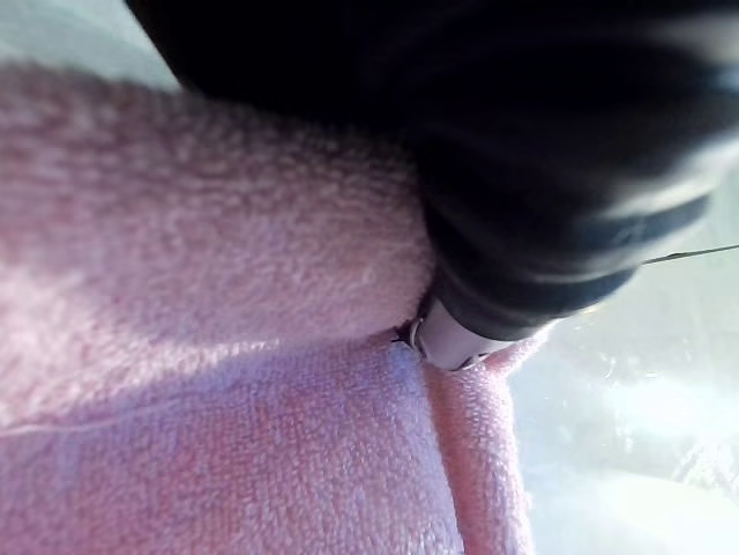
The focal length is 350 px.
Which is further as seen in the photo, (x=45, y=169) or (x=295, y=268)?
(x=295, y=268)

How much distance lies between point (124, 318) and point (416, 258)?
0.236ft

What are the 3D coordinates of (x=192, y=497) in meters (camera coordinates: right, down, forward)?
(-0.050, 0.056, 0.094)

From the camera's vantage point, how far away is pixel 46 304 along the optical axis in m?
0.069

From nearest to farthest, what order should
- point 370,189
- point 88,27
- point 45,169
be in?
1. point 45,169
2. point 370,189
3. point 88,27

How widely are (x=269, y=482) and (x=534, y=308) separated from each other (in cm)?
7.9

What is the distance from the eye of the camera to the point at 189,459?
0.095 metres

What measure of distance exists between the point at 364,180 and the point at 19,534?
0.120 metres

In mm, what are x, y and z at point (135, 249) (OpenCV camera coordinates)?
(-49, -8, 69)

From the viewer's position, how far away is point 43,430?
0.294 feet

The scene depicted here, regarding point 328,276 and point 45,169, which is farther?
point 328,276

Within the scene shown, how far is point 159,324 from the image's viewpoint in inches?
3.34

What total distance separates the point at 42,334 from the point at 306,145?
0.068 metres

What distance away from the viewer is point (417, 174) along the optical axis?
0.256ft

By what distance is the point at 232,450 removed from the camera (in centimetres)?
9.4

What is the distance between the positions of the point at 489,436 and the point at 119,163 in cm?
10.6

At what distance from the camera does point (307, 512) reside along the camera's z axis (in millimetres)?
87

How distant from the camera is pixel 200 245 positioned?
74mm

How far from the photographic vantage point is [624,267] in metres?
0.068

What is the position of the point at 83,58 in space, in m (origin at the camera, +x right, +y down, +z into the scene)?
(-0.115, -0.089, 0.133)

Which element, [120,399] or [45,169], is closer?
[45,169]

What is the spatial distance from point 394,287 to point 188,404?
6.5 cm

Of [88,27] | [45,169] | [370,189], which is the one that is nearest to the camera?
[45,169]
